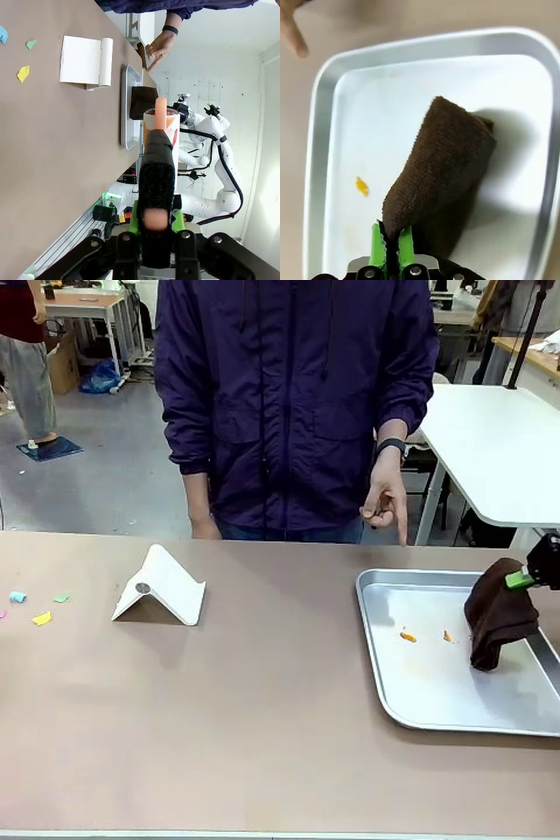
Subtracting the depth of the cloth near <443, 167> from that of the tray near <366, 99> gives 19.0 cm.
Of pixel <410, 236> and pixel <515, 67>, the one with the larger depth is pixel <515, 67>.
Seen from the camera, pixel <395, 115> lies at a depth of 30.2 cm.
The real-world distance between the tray near <366, 99> and the cloth near <443, 167> is approximately 21.3 cm.
Pixel <459, 92> lies at roughly 26.3 cm from the camera.
